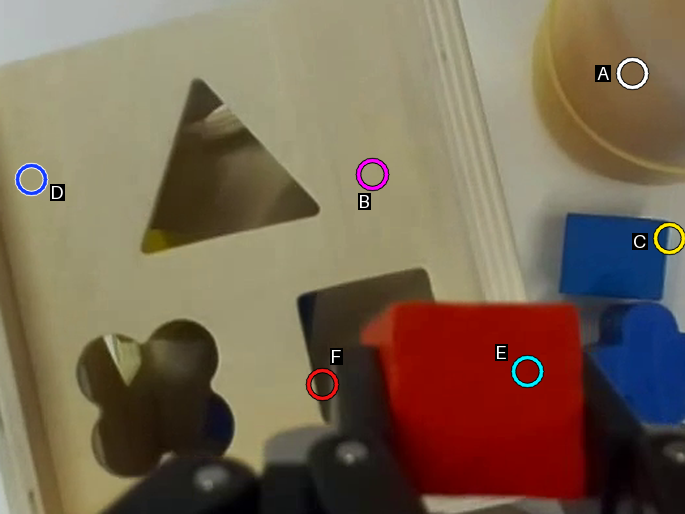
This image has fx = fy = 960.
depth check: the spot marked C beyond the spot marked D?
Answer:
yes
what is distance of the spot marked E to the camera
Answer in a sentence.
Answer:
The depth is 14.9 cm.
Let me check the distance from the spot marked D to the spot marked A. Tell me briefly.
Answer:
Somewhere around 16.4 cm.
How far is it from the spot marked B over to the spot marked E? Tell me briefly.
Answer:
Close to 10.9 cm.
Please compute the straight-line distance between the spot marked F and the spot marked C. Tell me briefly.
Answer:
Somewhere around 18.5 cm.
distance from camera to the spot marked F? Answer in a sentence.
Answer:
It's roughly 24.8 cm from the lens.
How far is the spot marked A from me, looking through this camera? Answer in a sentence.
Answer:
I'd estimate 26.5 cm.
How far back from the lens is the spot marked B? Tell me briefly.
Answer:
24.9 cm, roughly.
